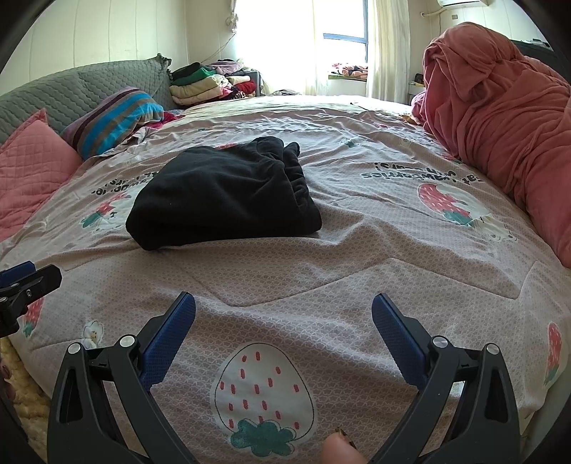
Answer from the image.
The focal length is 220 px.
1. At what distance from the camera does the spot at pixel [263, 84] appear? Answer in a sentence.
From the look of it, the spot at pixel [263, 84] is 2270 mm from the camera.
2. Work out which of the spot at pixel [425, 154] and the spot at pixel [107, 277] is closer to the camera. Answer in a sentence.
Comparing the spot at pixel [425, 154] with the spot at pixel [107, 277], the nearer to the camera is the spot at pixel [107, 277].
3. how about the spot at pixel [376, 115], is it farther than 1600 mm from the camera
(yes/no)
no
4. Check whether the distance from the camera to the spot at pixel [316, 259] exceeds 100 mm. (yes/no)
yes
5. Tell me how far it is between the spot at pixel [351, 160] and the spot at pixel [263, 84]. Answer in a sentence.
The 3D distance between the spot at pixel [351, 160] and the spot at pixel [263, 84] comes to 2598 mm.
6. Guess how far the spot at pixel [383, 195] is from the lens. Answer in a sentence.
The distance from the camera to the spot at pixel [383, 195] is 276 mm.
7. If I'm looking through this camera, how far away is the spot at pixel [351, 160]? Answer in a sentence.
The spot at pixel [351, 160] appears at a camera distance of 376 mm.
